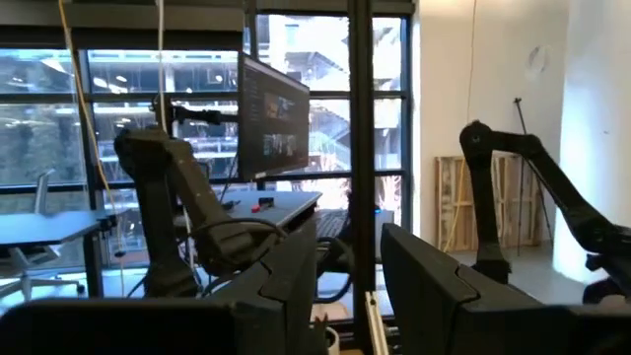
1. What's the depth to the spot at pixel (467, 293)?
about 0.06 m
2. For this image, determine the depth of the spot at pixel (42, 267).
about 2.67 m
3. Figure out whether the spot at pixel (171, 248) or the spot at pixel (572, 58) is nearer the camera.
the spot at pixel (171, 248)
